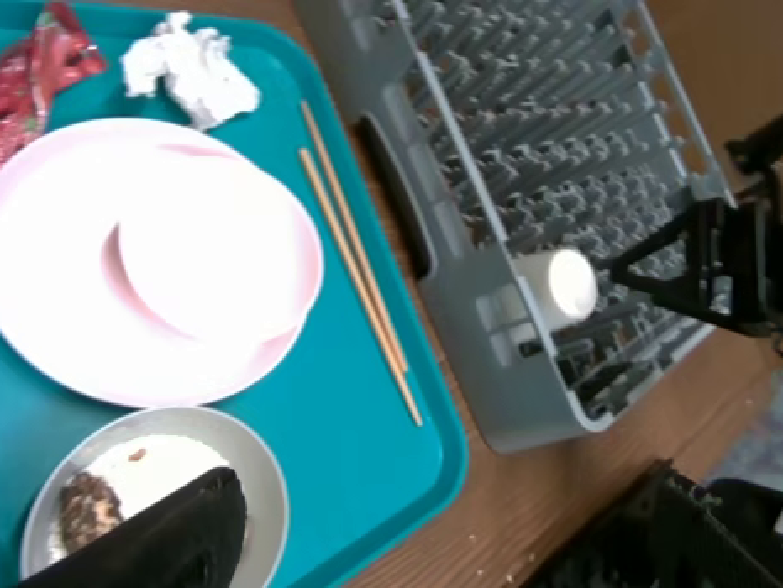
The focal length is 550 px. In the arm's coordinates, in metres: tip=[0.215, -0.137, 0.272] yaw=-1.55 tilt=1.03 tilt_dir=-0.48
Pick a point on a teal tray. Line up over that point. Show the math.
Teal tray: at (375, 469)
Where the gripper would land: (130, 517)
Gap right in the picture ≈ 0.155 m
Gap up in the picture ≈ 0.037 m
Picture right, in the arm's axes = (cos(yaw), sin(yaw)) = (cos(-1.55), sin(-1.55)) = (0.021, -1.000)
Picture up, in the arm's axes = (-sin(yaw), cos(yaw)) = (1.000, 0.021)
Move = gap right * picture right + gap up * picture up = 0.155 * (0.021, -1.000) + 0.037 * (1.000, 0.021) = (0.040, -0.154) m
Target = tip + move = (0.215, -0.137) + (0.040, -0.154) = (0.255, -0.291) m
Distance to move = sqrt(0.040^2 + (-0.154)^2) = 0.159 m
Lined up before the move (within 0.02 m)? 0.159 >= 0.02, so no
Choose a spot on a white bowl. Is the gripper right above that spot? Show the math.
White bowl: at (204, 425)
Where the gripper would land: (130, 517)
Gap right in the picture ≈ 0.024 m
Gap up in the picture ≈ 0.050 m
Picture right, in the arm's axes = (cos(yaw), sin(yaw)) = (cos(-1.55), sin(-1.55)) = (0.021, -1.000)
Picture up, in the arm's axes = (-sin(yaw), cos(yaw)) = (1.000, 0.021)
Move = gap right * picture right + gap up * picture up = 0.024 * (0.021, -1.000) + 0.050 * (1.000, 0.021) = (0.051, -0.023) m
Target = tip + move = (0.215, -0.137) + (0.051, -0.023) = (0.266, -0.160) m
Distance to move = sqrt(0.051^2 + (-0.023)^2) = 0.056 m
Lined up (within 0.02 m)? 0.056 >= 0.02, so no
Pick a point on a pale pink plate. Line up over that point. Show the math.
Pale pink plate: at (66, 309)
Where the gripper would land: (130, 517)
Gap right in the picture ≈ -0.056 m
Gap up in the picture ≈ 0.104 m
Picture right, in the arm's axes = (cos(yaw), sin(yaw)) = (cos(-1.55), sin(-1.55)) = (0.021, -1.000)
Picture up, in the arm's axes = (-sin(yaw), cos(yaw)) = (1.000, 0.021)
Move = gap right * picture right + gap up * picture up = -0.056 * (0.021, -1.000) + 0.104 * (1.000, 0.021) = (0.103, 0.058) m
Target = tip + move = (0.215, -0.137) + (0.103, 0.058) = (0.318, -0.079) m
Distance to move = sqrt(0.103^2 + 0.058^2) = 0.118 m
Lined up before the move (within 0.02 m)? 0.118 >= 0.02, so no
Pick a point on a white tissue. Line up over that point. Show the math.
White tissue: at (182, 56)
Where the gripper would land: (130, 517)
Gap right in the picture ≈ -0.035 m (as if seen from straight overhead; perspective puts the point's pixel right of the landing spot)
Gap up in the picture ≈ 0.278 m
Picture right, in the arm's axes = (cos(yaw), sin(yaw)) = (cos(-1.55), sin(-1.55)) = (0.021, -1.000)
Picture up, in the arm's axes = (-sin(yaw), cos(yaw)) = (1.000, 0.021)
Move = gap right * picture right + gap up * picture up = -0.035 * (0.021, -1.000) + 0.278 * (1.000, 0.021) = (0.277, 0.041) m
Target = tip + move = (0.215, -0.137) + (0.277, 0.041) = (0.492, -0.096) m
Distance to move = sqrt(0.277^2 + 0.041^2) = 0.280 m
Lined up before the move (within 0.02 m)? 0.280 >= 0.02, so no
